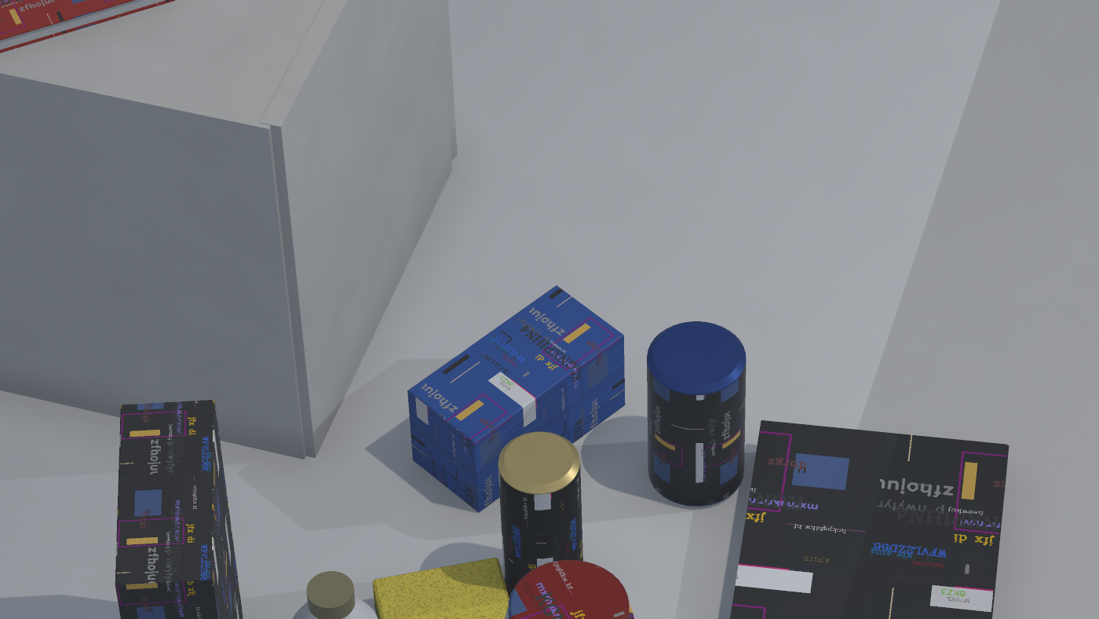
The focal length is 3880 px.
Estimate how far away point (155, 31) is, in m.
2.52
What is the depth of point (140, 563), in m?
2.34
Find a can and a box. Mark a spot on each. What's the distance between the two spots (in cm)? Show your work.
Can: at (539, 503), depth ~ 249.9 cm
Box: at (516, 393), depth ~ 262.8 cm
Offset across the image ~ 7.0 cm
Depth offset = 262.8 - 249.9 = 12.9 cm
Straight-line distance = sqrt(offset across the image**2 + depth offset**2) = sqrt(7.0**2 + 12.9**2) = 14.7 cm
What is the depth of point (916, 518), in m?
2.60
